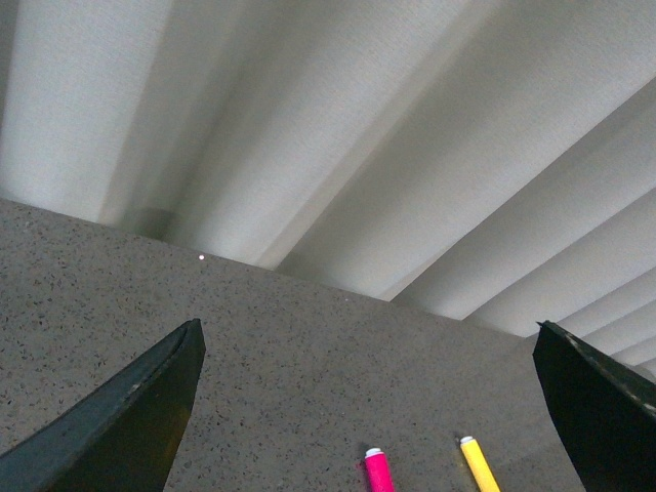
Is the pink pen on the left or right of the gripper as seen in the photo? Return JSON. Answer: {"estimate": "right"}
How far does the hand have to reach forward to get level with the yellow marker? In cm, please. Return JSON. Answer: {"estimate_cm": 14.7}
Side of the yellow marker with respect to the end effector: left or right? Return JSON. Answer: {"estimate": "right"}
What's the image-vertical offset of the yellow marker from the gripper's line in the wrist camera? In cm, please. Return JSON. Count up as positive. Answer: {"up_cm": -28.9}
What's the remaining forward stroke to the pink pen? In cm, please. Return JSON. Answer: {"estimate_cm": 11.0}
